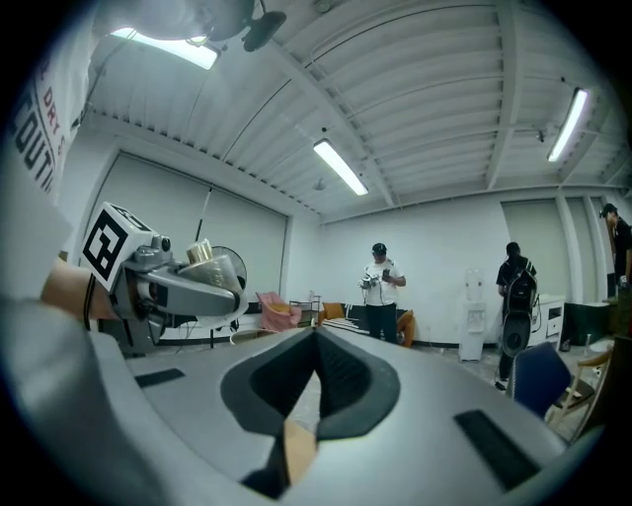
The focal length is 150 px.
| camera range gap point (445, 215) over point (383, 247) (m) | 0.51 |
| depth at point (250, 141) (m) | 1.77 |
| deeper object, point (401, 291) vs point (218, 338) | point (401, 291) |
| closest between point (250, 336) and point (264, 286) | point (250, 336) |
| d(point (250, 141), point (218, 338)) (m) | 3.06 |
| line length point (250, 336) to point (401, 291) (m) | 2.71 |
